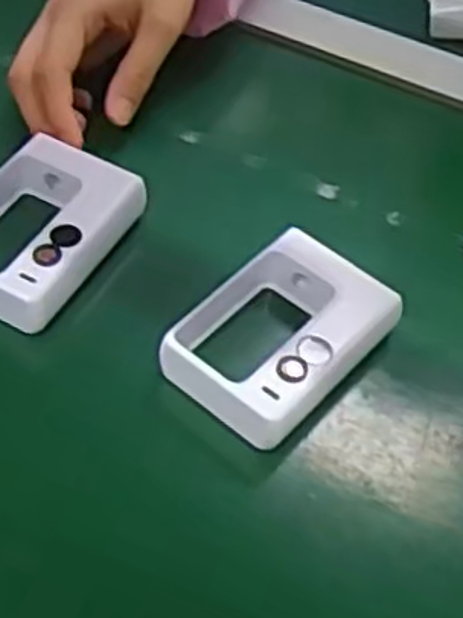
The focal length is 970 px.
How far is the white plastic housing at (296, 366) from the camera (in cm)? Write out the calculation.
Edges: (347, 259), (203, 407)
True size ~ 9.3 cm
Apparent size = sqrt((347 - 203)**2 + (407 - 259)**2) = 206 px
Depth = focal length * true size / apparent size = 970 * 9.3 / 206 = 43.8 cm
